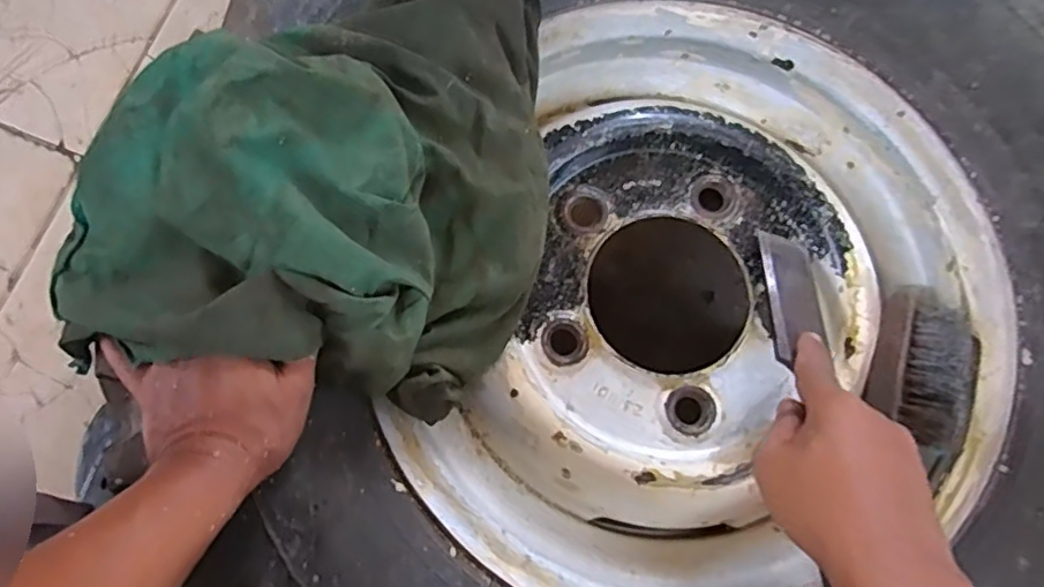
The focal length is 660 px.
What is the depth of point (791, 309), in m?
0.44
